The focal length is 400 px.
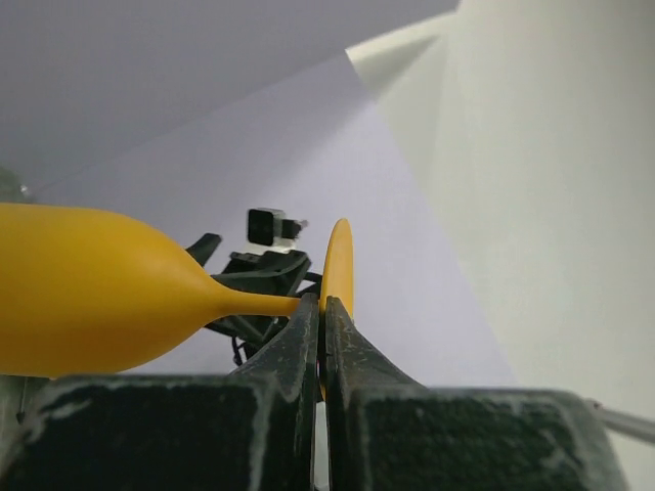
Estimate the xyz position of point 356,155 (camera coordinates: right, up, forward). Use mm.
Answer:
(75, 230, 998)

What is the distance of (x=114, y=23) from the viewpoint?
2.327 ft

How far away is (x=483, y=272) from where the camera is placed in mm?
984

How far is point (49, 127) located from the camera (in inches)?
34.03

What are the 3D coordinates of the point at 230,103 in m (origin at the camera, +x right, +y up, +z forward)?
(-0.247, 0.372, 1.028)

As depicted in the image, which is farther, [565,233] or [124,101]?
[565,233]

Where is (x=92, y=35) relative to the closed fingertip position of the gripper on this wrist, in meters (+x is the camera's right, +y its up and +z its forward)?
(-0.424, 0.403, 0.565)

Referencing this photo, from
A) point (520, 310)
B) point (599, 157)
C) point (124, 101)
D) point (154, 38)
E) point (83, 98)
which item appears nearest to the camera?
point (154, 38)

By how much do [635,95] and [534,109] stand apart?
307 mm

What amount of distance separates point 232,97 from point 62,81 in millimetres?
380

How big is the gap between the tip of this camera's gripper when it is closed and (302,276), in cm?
27.5

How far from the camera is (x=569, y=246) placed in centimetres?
101.2

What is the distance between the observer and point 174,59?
2.763 feet

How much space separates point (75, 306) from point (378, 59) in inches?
44.55

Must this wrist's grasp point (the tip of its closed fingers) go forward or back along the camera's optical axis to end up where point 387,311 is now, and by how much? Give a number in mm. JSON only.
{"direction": "forward", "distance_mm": 783}

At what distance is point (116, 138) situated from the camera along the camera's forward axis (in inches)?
38.88

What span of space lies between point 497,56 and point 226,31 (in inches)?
29.18

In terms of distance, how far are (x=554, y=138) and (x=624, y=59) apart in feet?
1.135

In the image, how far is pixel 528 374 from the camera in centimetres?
94.9

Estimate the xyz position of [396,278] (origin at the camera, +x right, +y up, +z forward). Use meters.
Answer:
(0.165, -0.072, 0.947)

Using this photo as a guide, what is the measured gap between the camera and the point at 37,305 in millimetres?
123

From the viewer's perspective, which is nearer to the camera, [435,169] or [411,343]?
[411,343]

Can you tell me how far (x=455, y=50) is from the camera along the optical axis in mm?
1106

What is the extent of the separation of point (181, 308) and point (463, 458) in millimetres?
134

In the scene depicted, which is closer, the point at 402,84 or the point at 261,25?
the point at 261,25

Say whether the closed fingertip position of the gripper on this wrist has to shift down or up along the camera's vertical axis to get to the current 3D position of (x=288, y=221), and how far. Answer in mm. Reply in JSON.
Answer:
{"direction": "up", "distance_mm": 50}

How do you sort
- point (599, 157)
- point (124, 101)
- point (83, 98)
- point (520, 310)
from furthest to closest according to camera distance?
point (599, 157)
point (520, 310)
point (124, 101)
point (83, 98)
